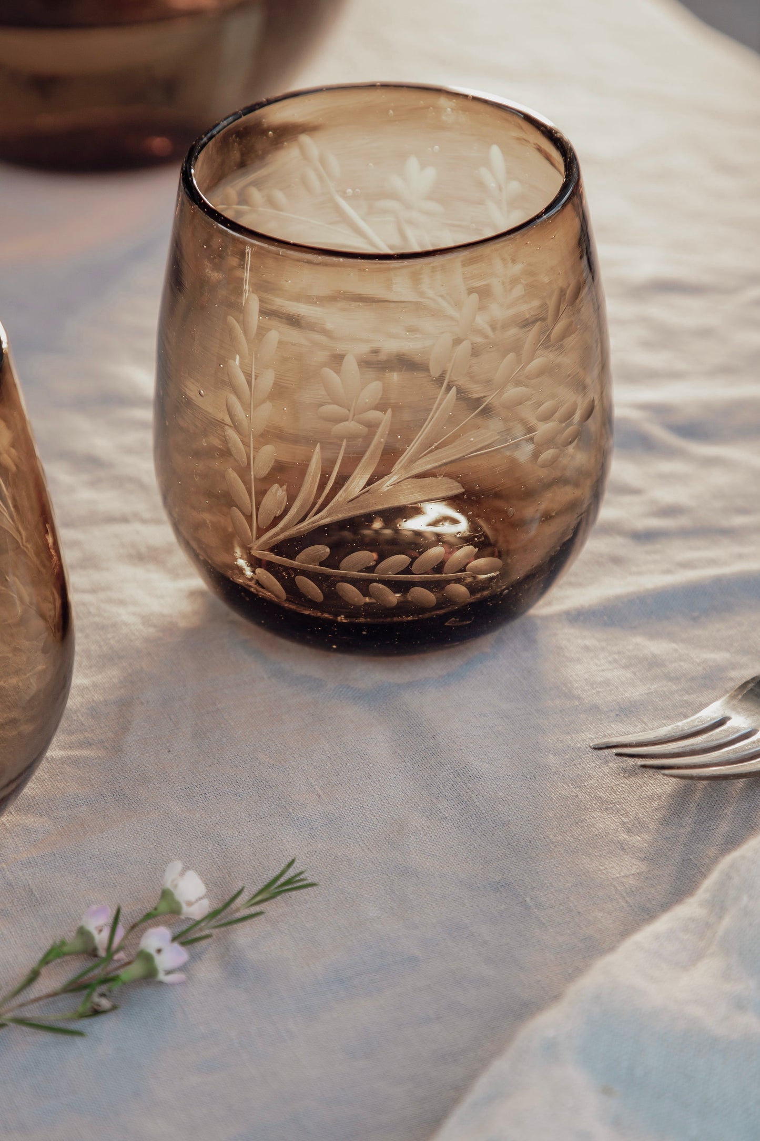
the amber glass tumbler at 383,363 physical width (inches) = 3
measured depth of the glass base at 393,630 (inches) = 14
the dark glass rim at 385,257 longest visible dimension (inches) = 3
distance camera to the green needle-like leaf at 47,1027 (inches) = 12
